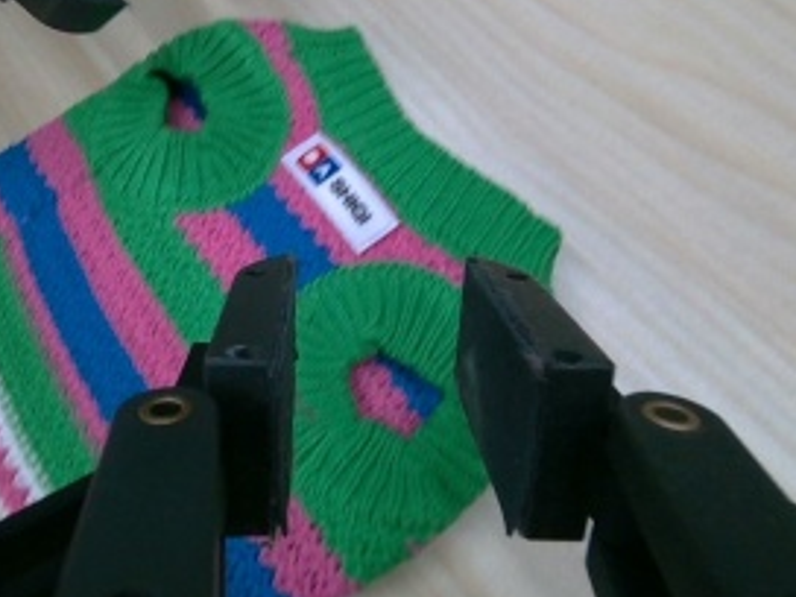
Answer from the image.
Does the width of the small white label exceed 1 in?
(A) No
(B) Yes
A

